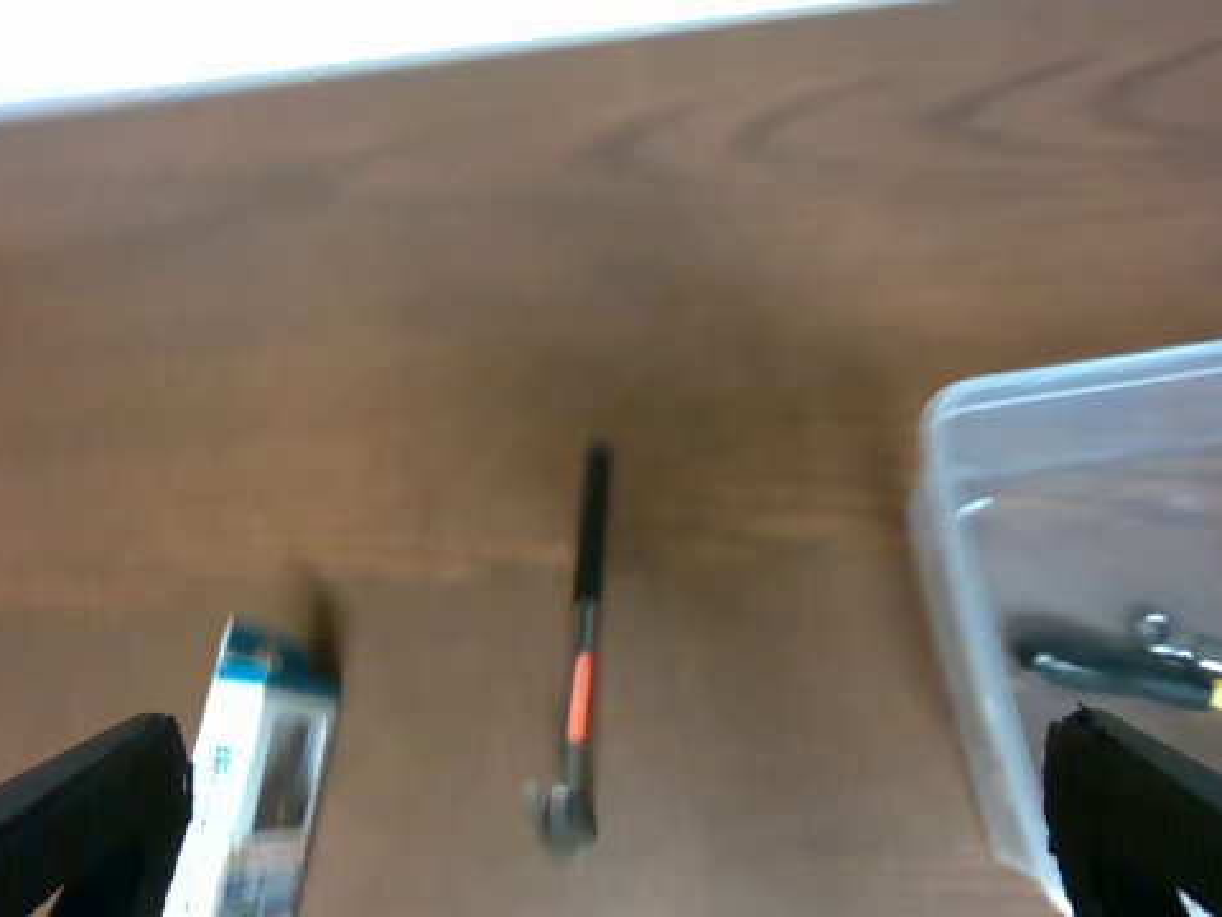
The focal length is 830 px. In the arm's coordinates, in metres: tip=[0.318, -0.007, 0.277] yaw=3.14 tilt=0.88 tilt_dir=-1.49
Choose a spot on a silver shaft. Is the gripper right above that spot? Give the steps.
Silver shaft: at (1220, 658)
Going straight down, the gripper lands at: (700, 809)
Error right in the picture ~ 0.224 m
Error up in the picture ~ 0.059 m
Picture right, in the arm's axes = (cos(yaw), sin(yaw)) = (cos(3.14), sin(3.14)) = (-1.000, 0.002)
Picture up, in the arm's axes = (-sin(yaw), cos(yaw)) = (-0.002, -1.000)
Move = error right * picture right + error up * picture up = 0.224 * (-1.000, 0.002) + 0.059 * (-0.002, -1.000) = (-0.224, -0.059) m
Target = tip + move = (0.318, -0.007) + (-0.224, -0.059) = (0.094, -0.066) m
Distance to move = sqrt((-0.224)**2 + (-0.059)**2) = 0.232 m
Lined up (within 0.02 m)? 0.232 >= 0.02, so no
